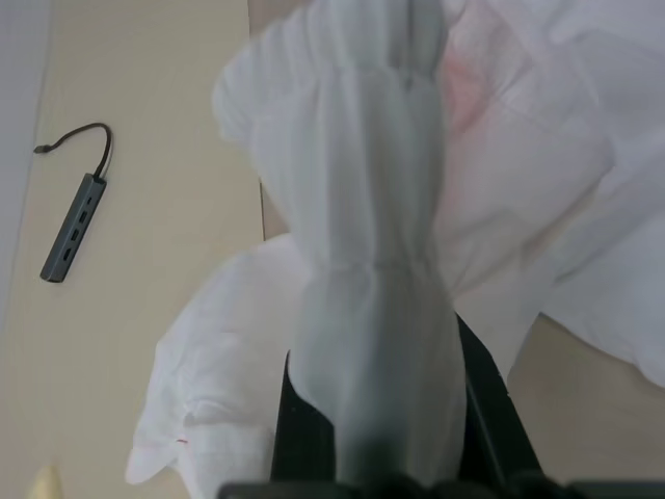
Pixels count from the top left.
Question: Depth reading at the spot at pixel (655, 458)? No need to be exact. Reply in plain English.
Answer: Close to 14 cm.

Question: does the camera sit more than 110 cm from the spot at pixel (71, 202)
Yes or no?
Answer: No.

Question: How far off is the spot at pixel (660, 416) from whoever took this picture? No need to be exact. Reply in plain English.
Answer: Depth: 14 cm.

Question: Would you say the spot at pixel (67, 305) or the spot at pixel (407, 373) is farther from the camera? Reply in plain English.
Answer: The spot at pixel (67, 305), by depth.

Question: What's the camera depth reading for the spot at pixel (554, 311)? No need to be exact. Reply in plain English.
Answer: It's about 16 cm away.

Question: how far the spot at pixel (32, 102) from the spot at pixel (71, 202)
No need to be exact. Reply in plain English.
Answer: Around 23 cm.

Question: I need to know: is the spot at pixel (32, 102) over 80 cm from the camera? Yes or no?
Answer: No.

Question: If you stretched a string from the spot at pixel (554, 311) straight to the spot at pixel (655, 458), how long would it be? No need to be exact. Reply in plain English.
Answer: About 6 cm apart.

